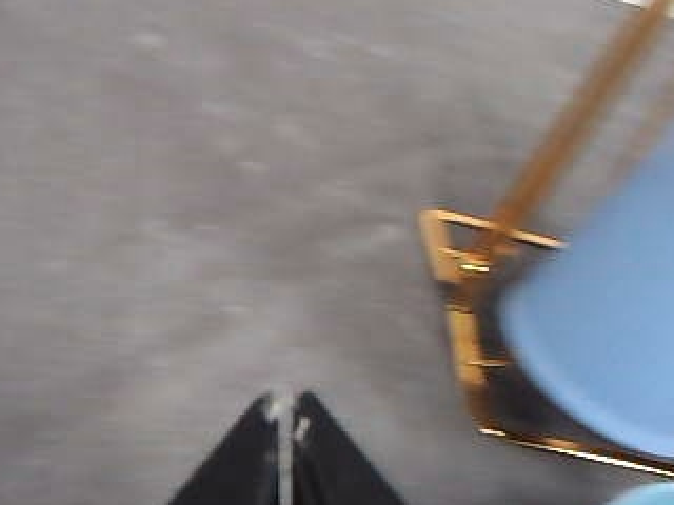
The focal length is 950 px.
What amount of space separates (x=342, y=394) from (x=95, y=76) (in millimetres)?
192

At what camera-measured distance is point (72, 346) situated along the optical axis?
1.037 ft

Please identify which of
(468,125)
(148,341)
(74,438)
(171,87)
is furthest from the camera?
(468,125)

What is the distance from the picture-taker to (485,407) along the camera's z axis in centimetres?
37.7

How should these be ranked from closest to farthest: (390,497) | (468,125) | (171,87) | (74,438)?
1. (390,497)
2. (74,438)
3. (171,87)
4. (468,125)

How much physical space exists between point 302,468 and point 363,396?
25.3cm

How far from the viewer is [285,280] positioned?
1.256 feet

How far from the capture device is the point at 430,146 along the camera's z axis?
508mm

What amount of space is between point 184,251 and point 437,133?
0.199m

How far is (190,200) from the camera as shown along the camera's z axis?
0.396 metres

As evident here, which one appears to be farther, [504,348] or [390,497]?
[504,348]

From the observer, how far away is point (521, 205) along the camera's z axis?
38.4 centimetres

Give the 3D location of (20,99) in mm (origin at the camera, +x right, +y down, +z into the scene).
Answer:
(-135, -65, 398)

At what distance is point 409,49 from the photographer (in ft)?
1.923

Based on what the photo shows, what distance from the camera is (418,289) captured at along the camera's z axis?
1.361 ft

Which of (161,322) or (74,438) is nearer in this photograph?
(74,438)

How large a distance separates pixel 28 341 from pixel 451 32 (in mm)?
406

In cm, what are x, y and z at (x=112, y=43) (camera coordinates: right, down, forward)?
(-11.0, -10.3, 45.8)

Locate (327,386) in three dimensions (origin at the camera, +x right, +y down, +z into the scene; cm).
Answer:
(-0.4, 4.9, 35.1)

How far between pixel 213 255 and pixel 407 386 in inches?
3.56

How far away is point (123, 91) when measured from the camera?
433 mm

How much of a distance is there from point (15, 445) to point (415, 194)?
244 millimetres

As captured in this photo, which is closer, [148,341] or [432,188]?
[148,341]
